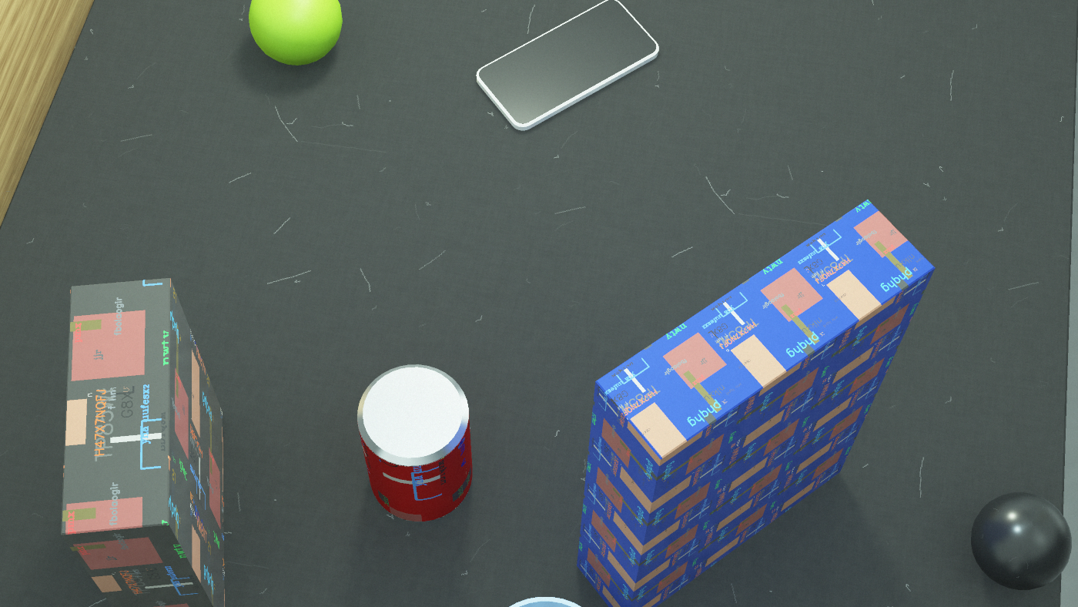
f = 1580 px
how about the box @ (742, 408), is it farther than 60 cm from the camera
Write 1 for yes and 0 for no.
1
how about the phone @ (567, 64), is it farther than 200 cm from the camera
Write 1 for yes and 0 for no.
0
how about pixel (77, 297), is it farther than 40 cm from the camera
Write 1 for yes and 0 for no.
1
how about the ball @ (1021, 541), is it farther than 200 cm from the camera
Write 1 for yes and 0 for no.
0
how about pixel (687, 62), is it farther than 200 cm from the camera
Write 1 for yes and 0 for no.
0
